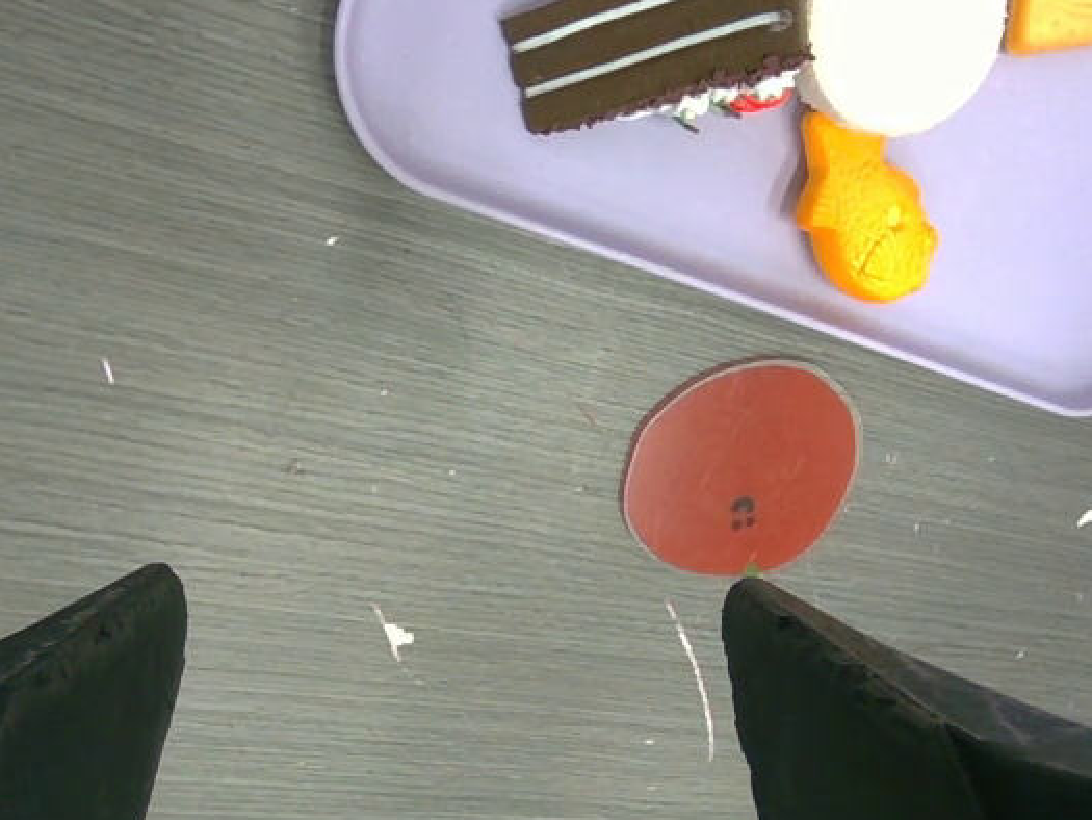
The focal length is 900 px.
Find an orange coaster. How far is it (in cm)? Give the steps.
Pixel: (747, 442)
Opposite edges: (715, 572), (768, 360)
Apparent span = √((768 - 715)² + (572 - 360)²) = 219 px
True span ≈ 7.6 cm
Depth = focal length · true span / apparent span = 900 · 7.6 / 219 = 31.2 cm
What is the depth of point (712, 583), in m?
0.320
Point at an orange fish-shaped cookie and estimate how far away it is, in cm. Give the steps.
Pixel: (870, 234)
Opposite edges: (811, 112), (903, 296)
Apparent span = √((903 - 811)² + (296 - 112)²) = 206 px
True span ≈ 6.2 cm
Depth = focal length · true span / apparent span = 900 · 6.2 / 206 = 27.1 cm
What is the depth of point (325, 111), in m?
0.231
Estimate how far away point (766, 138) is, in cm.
25.9
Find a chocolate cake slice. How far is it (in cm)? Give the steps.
Pixel: (637, 46)
Opposite edges: (513, 64), (806, 28)
Apparent span = √((806 - 513)² + (64 - 28)²) = 295 px
True span ≈ 7.1 cm
Depth = focal length · true span / apparent span = 900 · 7.1 / 295 = 21.7 cm
